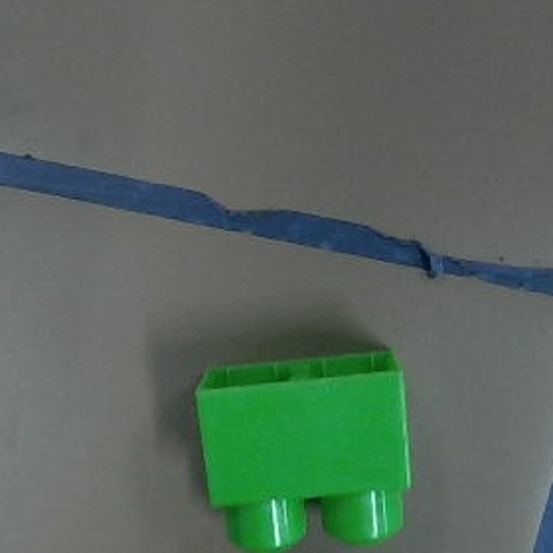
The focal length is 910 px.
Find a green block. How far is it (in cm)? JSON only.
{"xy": [297, 429], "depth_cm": 27.5}
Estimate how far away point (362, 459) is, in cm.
27.6
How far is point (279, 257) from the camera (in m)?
0.294
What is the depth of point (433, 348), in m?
0.300
